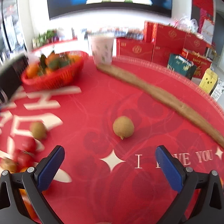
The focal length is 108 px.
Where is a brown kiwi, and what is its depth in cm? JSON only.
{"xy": [123, 127], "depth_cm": 12.6}
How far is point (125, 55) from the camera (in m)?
1.10
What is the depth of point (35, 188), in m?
0.04
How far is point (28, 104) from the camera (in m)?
0.19
